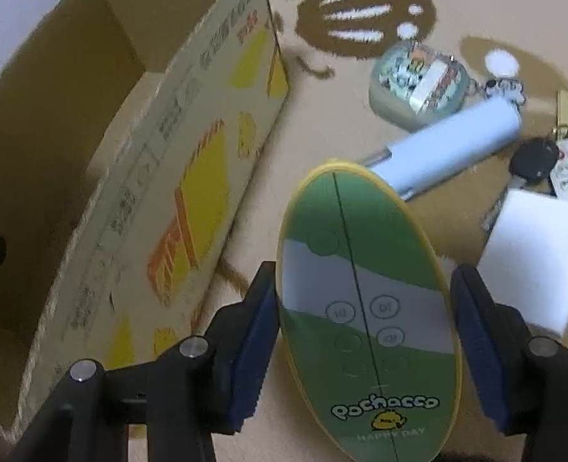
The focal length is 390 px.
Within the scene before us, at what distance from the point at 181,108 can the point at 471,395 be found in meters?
0.181

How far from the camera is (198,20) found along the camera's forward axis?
0.225m

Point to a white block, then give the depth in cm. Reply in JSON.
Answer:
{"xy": [537, 258], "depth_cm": 14.7}

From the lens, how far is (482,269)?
0.527ft

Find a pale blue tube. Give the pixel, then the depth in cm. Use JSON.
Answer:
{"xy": [452, 147], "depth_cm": 18.8}

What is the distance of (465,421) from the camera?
0.156 m

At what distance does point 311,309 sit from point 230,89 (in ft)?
0.408

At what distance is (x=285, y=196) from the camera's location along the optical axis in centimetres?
22.7

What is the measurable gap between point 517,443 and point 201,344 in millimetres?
155

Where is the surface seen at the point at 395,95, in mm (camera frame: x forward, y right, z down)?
(208, 62, -77)

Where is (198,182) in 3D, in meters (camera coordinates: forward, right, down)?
(0.182, -0.041, -0.022)

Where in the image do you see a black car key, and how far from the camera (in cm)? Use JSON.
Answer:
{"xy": [532, 159], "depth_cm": 18.5}

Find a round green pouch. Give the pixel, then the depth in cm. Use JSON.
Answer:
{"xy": [420, 83], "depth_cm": 20.4}

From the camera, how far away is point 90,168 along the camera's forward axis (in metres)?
0.273

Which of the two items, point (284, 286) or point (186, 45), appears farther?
point (186, 45)

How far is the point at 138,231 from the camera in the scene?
14.6 centimetres

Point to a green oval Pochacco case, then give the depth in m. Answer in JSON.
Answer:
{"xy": [369, 321], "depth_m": 0.108}

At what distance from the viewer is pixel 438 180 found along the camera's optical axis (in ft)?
0.650

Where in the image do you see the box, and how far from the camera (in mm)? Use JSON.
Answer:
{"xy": [166, 156], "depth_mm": 151}

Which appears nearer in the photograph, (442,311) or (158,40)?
(442,311)

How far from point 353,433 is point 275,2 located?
32.8 cm

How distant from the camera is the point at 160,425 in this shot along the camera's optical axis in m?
0.064
